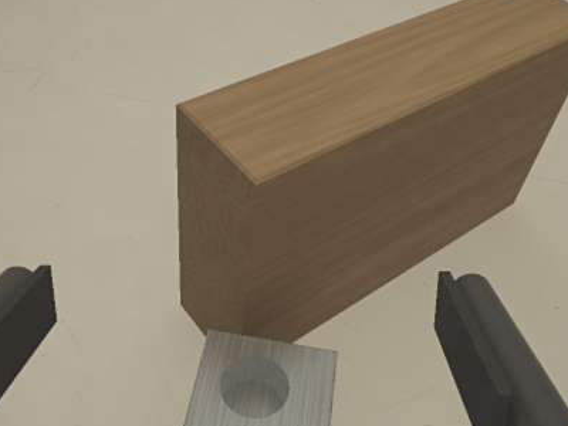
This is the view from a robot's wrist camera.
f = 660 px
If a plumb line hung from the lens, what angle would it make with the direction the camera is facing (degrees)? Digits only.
44
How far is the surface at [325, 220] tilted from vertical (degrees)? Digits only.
0
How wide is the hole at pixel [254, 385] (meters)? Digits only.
0.02
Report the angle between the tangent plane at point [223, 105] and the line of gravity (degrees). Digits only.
90
